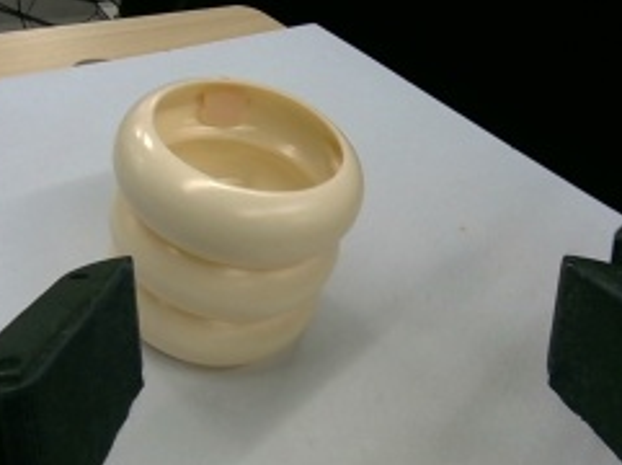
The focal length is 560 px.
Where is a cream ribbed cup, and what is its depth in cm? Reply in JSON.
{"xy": [215, 293], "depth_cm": 22.0}
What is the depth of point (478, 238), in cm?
39.7
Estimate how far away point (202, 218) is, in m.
0.199
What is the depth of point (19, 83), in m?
0.384
